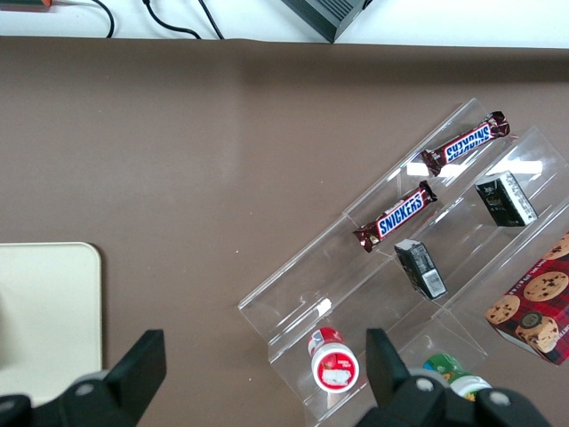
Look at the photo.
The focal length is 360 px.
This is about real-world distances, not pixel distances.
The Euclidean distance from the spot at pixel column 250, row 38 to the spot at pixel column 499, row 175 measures 0.45 m.
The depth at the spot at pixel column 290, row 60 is 0.61 m.
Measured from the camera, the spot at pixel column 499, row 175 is 0.45 m away.
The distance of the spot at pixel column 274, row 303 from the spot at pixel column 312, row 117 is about 0.32 m.
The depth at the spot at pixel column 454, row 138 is 0.58 m.
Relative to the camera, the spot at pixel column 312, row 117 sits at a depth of 0.61 m.
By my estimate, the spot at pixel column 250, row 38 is 0.61 m from the camera.
